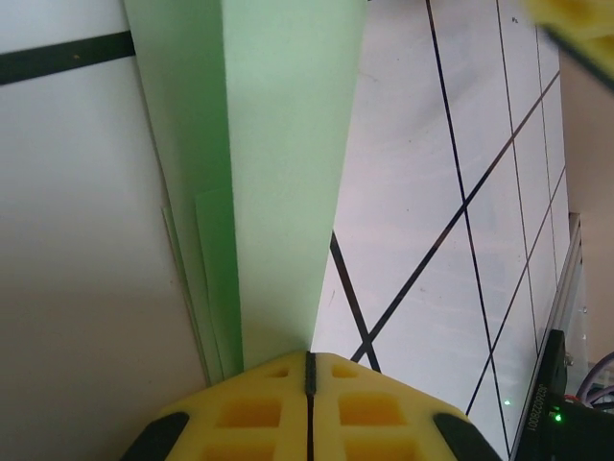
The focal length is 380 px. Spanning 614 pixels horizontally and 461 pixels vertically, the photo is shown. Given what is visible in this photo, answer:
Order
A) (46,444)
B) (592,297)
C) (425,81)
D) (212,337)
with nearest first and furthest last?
1. (46,444)
2. (212,337)
3. (425,81)
4. (592,297)

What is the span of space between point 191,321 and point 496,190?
0.209m

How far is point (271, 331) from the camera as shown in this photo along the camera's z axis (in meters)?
0.092

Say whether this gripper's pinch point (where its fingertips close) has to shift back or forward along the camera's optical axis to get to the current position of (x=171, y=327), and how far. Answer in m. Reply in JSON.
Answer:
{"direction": "back", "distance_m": 0.019}

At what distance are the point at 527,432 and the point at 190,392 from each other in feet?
1.053

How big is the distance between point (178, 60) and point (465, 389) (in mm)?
202

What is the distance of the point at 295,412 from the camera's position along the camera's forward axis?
0.064 metres

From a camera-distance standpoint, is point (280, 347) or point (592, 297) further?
point (592, 297)

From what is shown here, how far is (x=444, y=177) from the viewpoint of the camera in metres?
0.170

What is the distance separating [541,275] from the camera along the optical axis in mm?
334

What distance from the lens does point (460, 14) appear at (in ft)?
0.589

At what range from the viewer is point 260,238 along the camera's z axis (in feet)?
0.285

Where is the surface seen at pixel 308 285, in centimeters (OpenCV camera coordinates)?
(0.1, 1.4, 10.1)

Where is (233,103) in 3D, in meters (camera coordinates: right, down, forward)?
(-0.015, -0.027, 0.080)

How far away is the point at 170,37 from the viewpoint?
0.228 ft

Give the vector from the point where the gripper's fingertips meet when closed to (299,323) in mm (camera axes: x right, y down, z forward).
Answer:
(-3, -11, 5)

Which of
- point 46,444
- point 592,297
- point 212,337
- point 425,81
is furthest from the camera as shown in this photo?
point 592,297

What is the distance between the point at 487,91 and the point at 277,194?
178 mm

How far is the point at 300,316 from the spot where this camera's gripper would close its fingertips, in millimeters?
14

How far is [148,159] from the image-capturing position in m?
0.070

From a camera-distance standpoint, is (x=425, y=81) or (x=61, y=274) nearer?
(x=61, y=274)

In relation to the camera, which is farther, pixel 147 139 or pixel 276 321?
pixel 276 321

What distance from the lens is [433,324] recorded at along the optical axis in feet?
0.542

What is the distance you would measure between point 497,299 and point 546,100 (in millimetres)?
204

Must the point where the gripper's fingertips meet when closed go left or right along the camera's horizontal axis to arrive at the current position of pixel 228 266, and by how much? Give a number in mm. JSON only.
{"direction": "left", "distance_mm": 18}

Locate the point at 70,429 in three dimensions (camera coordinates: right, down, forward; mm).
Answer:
(-39, 32, 62)

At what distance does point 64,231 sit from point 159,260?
0.017m
